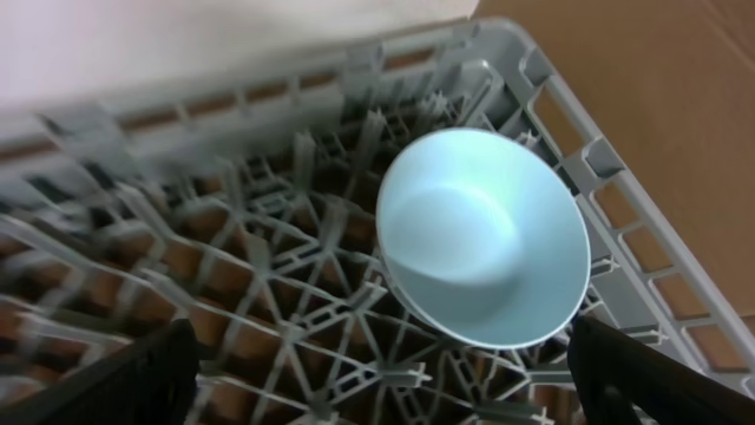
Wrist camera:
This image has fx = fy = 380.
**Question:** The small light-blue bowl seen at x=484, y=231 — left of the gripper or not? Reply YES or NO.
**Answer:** NO.

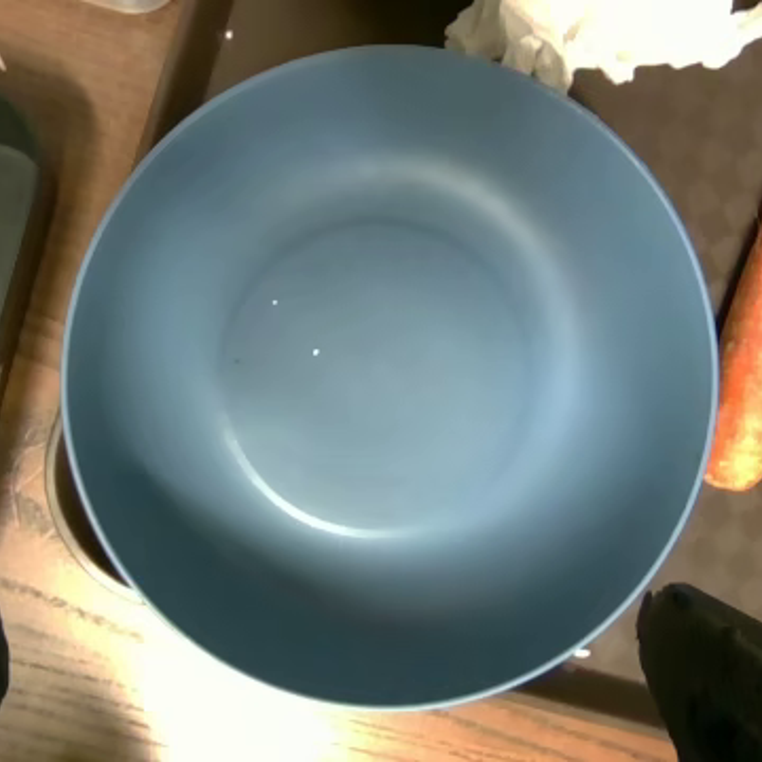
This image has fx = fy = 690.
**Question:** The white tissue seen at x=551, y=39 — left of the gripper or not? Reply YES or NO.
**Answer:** NO.

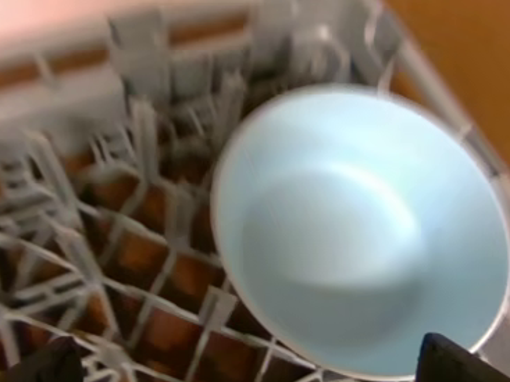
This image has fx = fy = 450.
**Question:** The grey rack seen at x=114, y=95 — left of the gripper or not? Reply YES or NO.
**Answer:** YES.

